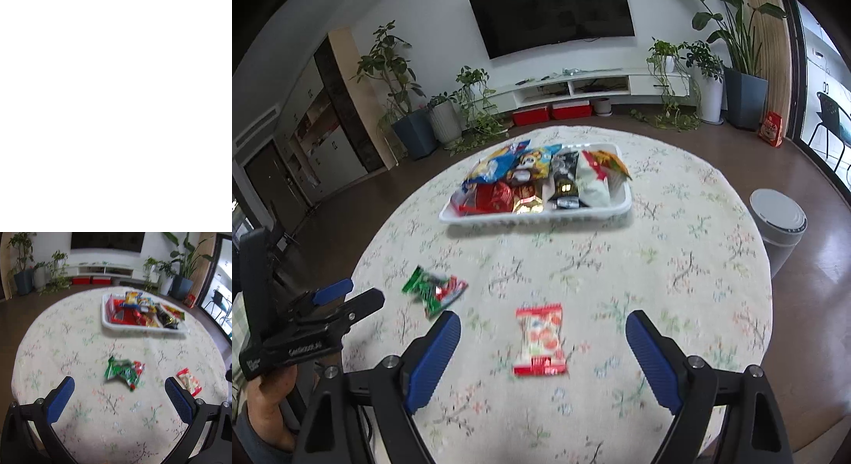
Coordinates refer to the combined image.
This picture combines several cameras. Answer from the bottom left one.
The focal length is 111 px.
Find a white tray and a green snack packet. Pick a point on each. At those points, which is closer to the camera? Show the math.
White tray: at (140, 327), depth ≈ 27.8 cm
Green snack packet: at (123, 373), depth ≈ 18.6 cm
Comparison: 18.6 < 27.8
Closer: green snack packet
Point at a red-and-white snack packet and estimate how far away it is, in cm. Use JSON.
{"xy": [189, 381], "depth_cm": 20.2}
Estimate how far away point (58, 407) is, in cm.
6.7
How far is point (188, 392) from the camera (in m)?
0.073
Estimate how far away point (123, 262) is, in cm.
172.7
